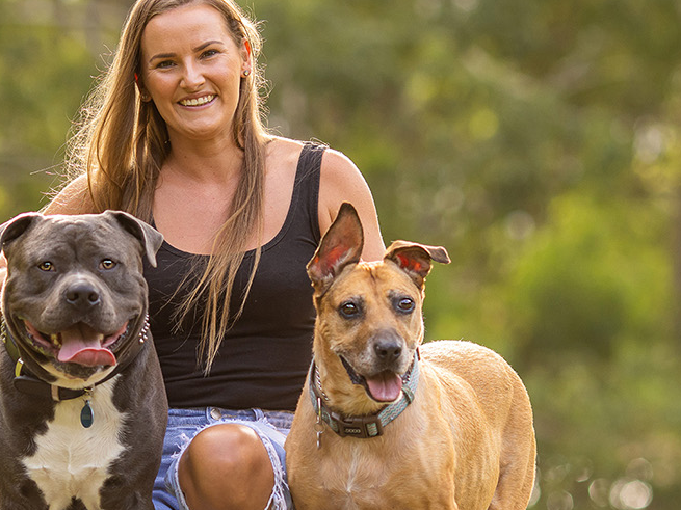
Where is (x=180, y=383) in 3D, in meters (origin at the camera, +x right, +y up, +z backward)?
(-0.56, -0.45, -5.09)

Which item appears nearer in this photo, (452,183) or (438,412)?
(438,412)

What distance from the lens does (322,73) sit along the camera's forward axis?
17.6m

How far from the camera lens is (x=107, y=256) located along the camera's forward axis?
4209 millimetres

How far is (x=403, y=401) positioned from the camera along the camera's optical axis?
14.3 ft

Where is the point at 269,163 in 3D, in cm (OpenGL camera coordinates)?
(-26, 33, -529)

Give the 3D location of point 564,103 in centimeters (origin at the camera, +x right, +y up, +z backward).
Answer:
(291, 199, -1954)

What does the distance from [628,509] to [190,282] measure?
558 inches

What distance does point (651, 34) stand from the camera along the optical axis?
1951 cm

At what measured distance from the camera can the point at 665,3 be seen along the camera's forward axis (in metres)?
19.0

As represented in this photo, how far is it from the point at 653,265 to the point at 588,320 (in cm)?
374

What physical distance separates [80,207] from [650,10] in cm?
1520

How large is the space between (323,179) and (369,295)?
2.94 ft

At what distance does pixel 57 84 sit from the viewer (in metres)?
21.1

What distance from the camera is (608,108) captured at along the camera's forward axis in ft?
72.4

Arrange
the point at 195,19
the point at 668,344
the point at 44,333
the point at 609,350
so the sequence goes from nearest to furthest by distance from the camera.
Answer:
the point at 44,333, the point at 195,19, the point at 609,350, the point at 668,344

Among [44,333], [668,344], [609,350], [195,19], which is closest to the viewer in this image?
[44,333]

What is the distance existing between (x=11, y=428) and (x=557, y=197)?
19.9 meters

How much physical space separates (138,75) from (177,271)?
78cm

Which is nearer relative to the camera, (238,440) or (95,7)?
(238,440)

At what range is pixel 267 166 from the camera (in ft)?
17.3

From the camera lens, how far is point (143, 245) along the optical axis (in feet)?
14.5

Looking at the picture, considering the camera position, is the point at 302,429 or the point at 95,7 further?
the point at 95,7
